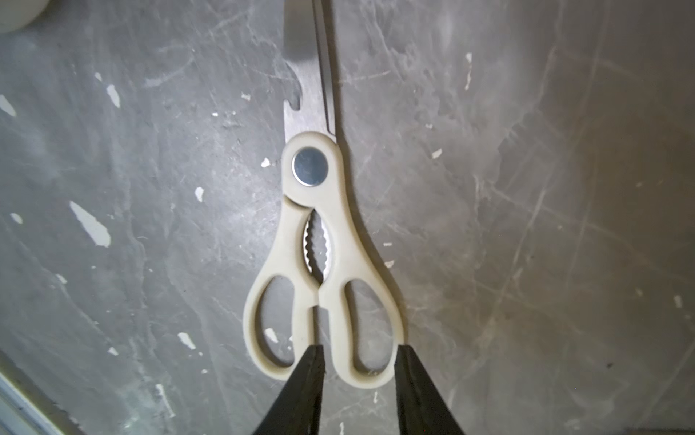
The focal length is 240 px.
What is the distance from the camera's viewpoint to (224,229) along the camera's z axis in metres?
0.13

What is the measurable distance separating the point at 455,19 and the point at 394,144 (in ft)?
0.16

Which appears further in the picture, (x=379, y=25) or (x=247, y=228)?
(x=247, y=228)

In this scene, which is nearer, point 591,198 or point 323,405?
point 591,198

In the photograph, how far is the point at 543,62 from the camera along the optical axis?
0.10 metres

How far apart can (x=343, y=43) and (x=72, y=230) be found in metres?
0.17

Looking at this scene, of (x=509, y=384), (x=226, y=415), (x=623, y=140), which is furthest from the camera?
(x=226, y=415)

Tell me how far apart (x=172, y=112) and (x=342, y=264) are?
0.345 ft

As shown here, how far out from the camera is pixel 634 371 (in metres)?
0.12

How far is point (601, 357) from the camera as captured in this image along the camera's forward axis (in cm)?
12.2

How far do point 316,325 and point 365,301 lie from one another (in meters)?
0.03

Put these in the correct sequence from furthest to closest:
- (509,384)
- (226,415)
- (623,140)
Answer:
(226,415)
(509,384)
(623,140)

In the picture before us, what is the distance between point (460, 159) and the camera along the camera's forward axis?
4.23 inches

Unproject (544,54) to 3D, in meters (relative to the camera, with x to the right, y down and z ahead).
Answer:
(0.077, -0.059, 0.094)

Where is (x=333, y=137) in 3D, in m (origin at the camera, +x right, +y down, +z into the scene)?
(-0.006, -0.033, 0.111)

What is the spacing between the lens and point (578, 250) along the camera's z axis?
0.363ft

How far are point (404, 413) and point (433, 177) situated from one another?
8.6cm

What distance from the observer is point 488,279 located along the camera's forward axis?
119 mm

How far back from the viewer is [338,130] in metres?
0.11

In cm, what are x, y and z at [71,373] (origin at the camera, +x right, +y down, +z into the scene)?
(-18.7, 9.9, 17.2)

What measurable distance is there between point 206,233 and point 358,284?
8.5 cm

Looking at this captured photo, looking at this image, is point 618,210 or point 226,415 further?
point 226,415

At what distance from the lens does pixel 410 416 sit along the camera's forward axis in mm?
72
